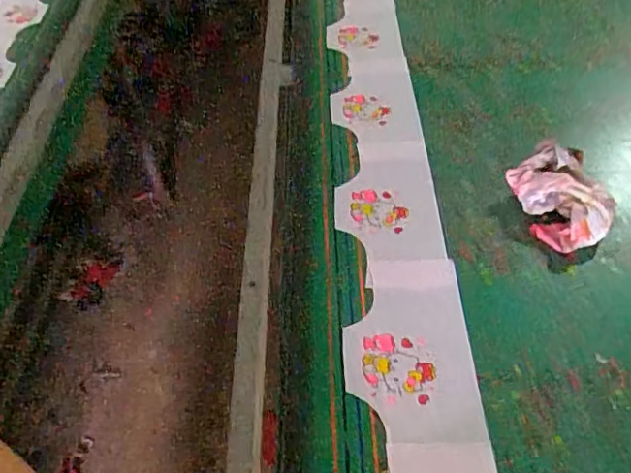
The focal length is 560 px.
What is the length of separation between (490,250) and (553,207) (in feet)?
0.351

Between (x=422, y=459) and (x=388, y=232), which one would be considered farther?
(x=388, y=232)

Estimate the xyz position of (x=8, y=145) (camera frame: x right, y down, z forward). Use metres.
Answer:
(-0.648, -0.191, 1.150)

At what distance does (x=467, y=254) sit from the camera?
826 millimetres

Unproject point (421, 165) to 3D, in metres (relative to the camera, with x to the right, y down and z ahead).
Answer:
(0.180, -0.121, 0.976)

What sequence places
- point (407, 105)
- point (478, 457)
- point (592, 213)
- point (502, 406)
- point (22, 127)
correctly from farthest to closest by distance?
1. point (22, 127)
2. point (407, 105)
3. point (592, 213)
4. point (502, 406)
5. point (478, 457)

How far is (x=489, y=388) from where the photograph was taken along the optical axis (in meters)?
0.708

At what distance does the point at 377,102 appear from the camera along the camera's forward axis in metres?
1.060

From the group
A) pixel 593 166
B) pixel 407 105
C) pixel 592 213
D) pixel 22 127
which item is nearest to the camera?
pixel 592 213

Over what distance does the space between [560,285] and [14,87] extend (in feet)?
3.892

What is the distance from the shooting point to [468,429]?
24.91 inches

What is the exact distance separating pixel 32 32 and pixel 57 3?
140mm

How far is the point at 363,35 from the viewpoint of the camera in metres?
1.277

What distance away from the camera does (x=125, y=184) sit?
1.252m

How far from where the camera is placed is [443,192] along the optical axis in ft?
3.013

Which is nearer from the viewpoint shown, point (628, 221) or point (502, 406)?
point (502, 406)

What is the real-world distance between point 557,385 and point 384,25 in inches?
34.78

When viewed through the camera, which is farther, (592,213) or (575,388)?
(592,213)

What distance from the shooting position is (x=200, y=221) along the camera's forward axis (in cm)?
138.9

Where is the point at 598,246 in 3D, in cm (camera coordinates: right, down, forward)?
(39.2, 1.5, 80.5)

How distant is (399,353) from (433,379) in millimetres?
51

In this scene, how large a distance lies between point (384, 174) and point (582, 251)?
328 mm

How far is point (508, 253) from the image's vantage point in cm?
82.4
